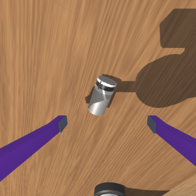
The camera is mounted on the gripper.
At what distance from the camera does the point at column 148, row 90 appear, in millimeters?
Roughly 150 mm.

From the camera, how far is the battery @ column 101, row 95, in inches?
Close to 5.2 in.

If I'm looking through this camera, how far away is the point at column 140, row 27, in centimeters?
That's 11.6 cm.

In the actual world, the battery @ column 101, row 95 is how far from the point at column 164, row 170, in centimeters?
Around 25.7 cm, point to point.

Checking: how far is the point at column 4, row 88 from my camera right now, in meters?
About 0.174 m from the camera.

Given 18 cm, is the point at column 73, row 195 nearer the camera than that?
nope

